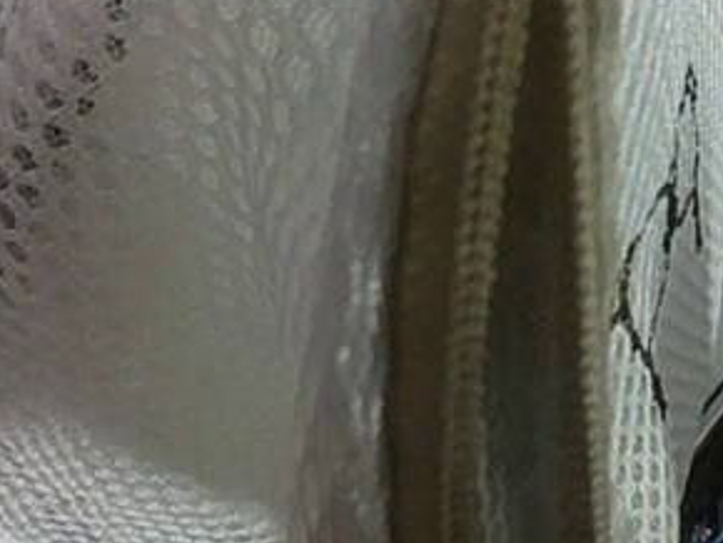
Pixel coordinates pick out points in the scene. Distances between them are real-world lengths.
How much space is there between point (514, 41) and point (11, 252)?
67 mm

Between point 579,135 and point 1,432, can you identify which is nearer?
point 579,135

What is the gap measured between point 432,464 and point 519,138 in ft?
0.085

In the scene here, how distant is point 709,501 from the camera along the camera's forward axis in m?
0.461

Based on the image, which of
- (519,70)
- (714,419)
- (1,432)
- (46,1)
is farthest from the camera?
(714,419)

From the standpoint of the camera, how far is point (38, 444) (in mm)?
117

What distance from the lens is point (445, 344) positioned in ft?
0.208

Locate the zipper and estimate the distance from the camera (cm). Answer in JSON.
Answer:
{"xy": [487, 257], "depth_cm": 6.2}

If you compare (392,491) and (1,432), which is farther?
(1,432)

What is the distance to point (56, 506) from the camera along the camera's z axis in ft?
0.423

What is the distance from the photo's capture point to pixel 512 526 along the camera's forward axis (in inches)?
2.71

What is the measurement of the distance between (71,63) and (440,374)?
5.0 centimetres

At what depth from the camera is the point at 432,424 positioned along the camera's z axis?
65 millimetres

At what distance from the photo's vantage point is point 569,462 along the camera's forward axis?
0.217 feet

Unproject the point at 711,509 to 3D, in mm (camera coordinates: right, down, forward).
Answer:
(203, 146, 464)

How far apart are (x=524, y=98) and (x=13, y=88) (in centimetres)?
5.9

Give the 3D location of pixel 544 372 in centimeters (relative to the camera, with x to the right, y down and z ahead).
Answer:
(1.4, 0.8, 6.4)

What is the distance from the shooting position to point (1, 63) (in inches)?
3.53
